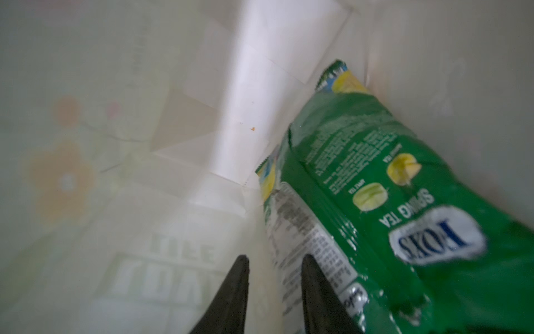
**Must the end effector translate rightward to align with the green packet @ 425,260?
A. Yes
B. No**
A.

